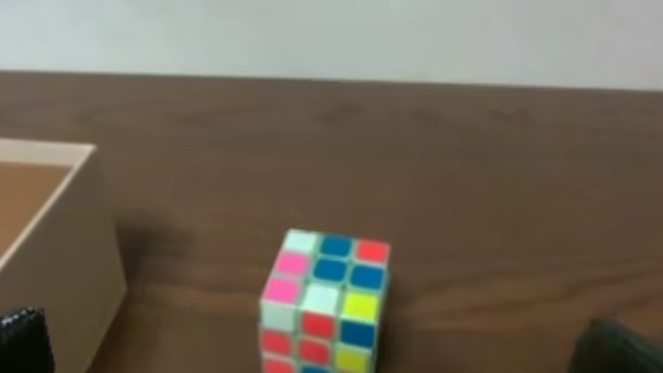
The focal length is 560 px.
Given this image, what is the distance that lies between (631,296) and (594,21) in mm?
331

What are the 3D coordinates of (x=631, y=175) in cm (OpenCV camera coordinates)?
(24.6, -1.0, 47.0)

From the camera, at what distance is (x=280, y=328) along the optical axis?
270 mm

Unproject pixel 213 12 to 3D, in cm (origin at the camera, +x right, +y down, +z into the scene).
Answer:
(-12.3, -18.1, 56.9)

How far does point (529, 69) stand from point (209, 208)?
0.384 metres

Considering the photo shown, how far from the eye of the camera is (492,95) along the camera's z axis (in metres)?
0.591

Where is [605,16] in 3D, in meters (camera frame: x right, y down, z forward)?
(0.278, -0.173, 0.570)

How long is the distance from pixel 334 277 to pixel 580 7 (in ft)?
1.457

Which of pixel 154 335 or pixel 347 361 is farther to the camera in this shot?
pixel 154 335

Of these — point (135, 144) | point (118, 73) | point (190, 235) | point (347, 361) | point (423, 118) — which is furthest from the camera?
point (118, 73)

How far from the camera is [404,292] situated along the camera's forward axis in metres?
0.349

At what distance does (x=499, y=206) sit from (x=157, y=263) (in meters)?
0.250

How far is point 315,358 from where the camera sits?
10.88 inches

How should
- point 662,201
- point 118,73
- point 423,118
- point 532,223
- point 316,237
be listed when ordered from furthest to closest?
point 118,73
point 423,118
point 662,201
point 532,223
point 316,237

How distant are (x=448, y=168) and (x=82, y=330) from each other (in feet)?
1.003

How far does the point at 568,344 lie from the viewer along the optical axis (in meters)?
0.321

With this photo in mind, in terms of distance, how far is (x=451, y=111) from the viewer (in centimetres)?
55.7

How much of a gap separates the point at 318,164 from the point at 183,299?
0.576 ft

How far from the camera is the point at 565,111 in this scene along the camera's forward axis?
565 millimetres

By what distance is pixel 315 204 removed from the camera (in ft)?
1.380

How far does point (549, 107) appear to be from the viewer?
0.572 metres

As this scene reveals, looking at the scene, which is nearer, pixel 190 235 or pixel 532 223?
pixel 190 235

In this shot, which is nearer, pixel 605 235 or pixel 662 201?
pixel 605 235
